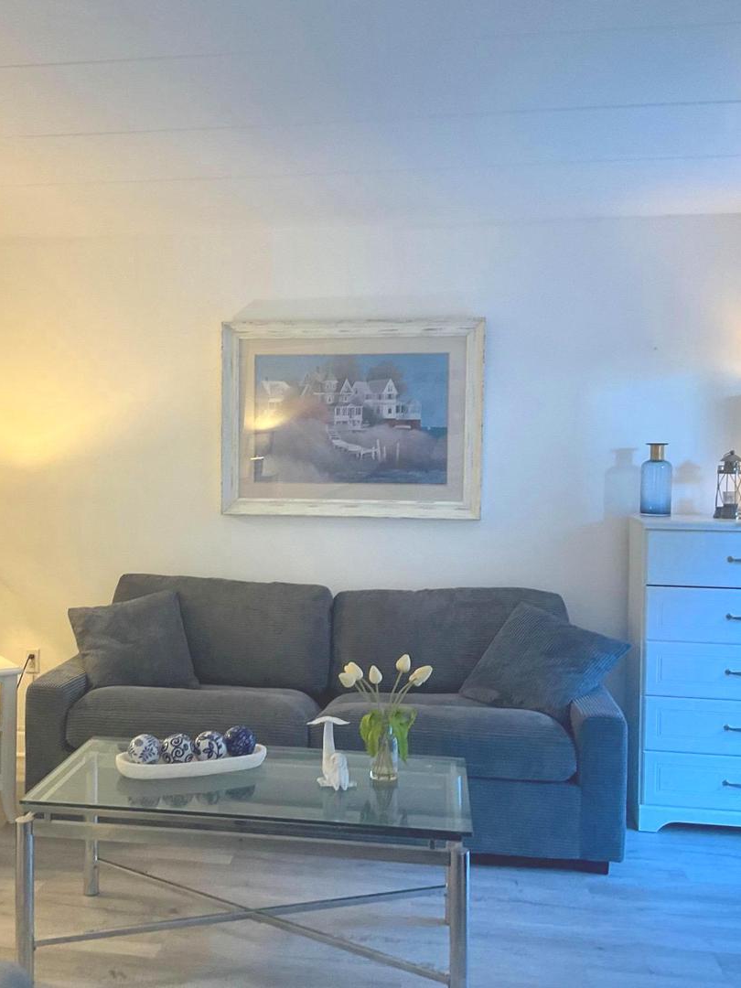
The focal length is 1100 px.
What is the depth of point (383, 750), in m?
3.262
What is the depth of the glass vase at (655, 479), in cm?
444.0
